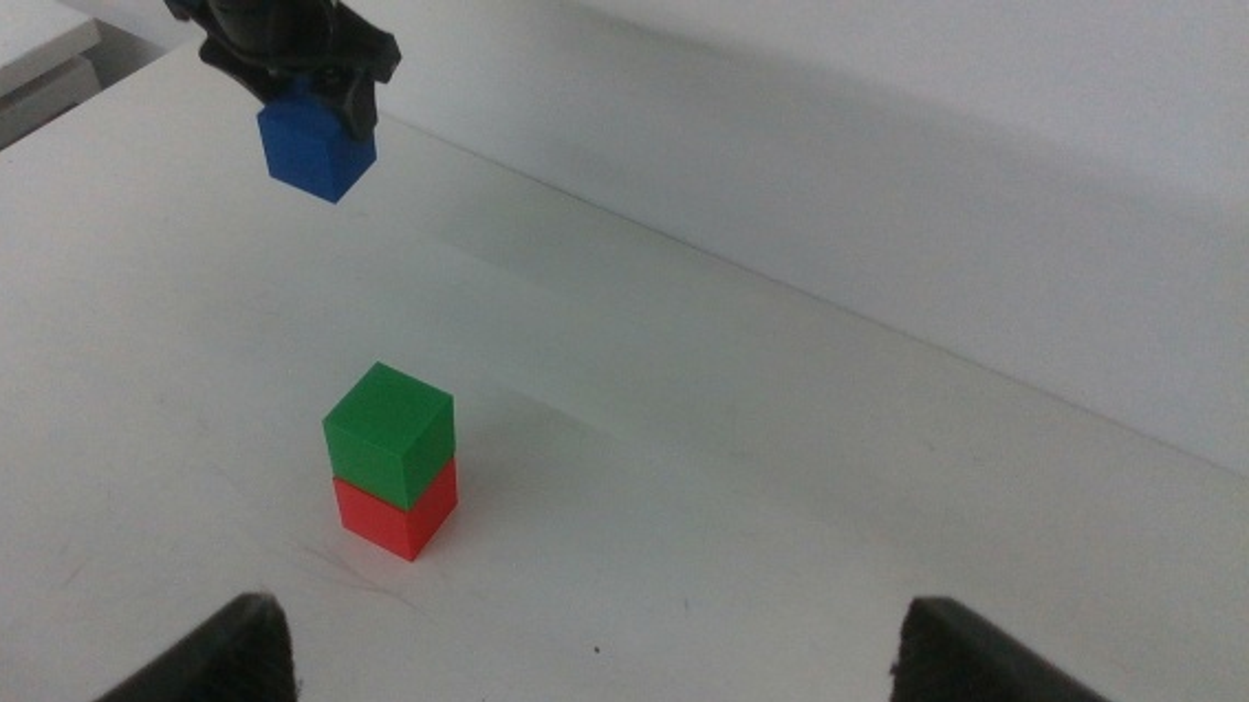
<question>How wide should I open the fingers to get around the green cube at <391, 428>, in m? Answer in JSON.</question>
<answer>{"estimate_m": 0.07}</answer>
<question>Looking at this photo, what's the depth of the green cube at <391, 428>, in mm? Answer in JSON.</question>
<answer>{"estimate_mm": 518}</answer>
